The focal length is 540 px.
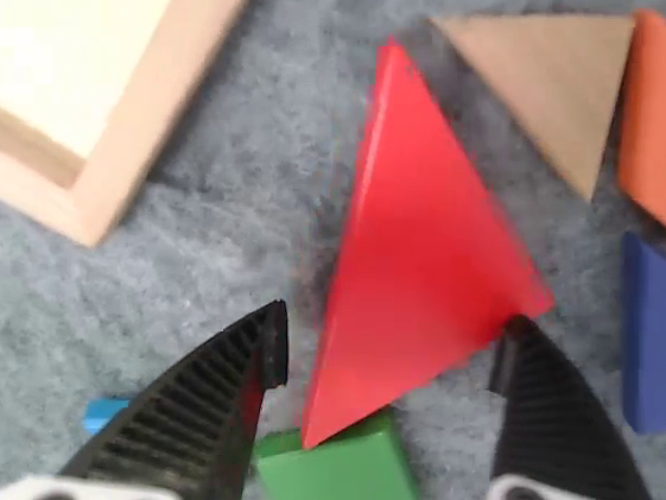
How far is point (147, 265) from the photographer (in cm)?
12.1

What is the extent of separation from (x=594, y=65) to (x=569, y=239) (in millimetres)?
38

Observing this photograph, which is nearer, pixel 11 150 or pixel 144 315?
pixel 11 150

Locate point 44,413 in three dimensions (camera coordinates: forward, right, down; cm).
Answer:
(14.1, -7.5, 4.3)

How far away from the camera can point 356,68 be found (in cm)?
10.2

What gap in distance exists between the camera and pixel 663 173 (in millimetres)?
104

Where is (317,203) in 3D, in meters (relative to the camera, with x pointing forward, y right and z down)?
(0.115, -0.003, -0.010)

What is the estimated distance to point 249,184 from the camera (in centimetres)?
11.3

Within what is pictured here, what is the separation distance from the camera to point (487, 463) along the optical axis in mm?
146

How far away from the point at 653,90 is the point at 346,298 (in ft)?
0.225

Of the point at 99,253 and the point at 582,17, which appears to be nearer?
the point at 582,17

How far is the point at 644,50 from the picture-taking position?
9.6 cm

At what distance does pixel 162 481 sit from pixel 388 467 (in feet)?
0.235

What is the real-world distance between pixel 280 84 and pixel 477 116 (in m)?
0.039

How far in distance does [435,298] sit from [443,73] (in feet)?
0.151

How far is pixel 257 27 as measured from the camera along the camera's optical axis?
0.327ft

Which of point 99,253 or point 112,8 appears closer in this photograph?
point 112,8

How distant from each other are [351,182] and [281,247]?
22mm

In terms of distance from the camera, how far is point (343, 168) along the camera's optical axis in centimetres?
11.1

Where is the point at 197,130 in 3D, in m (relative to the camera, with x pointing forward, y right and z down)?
(0.109, -0.028, -0.025)

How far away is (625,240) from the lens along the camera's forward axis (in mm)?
118
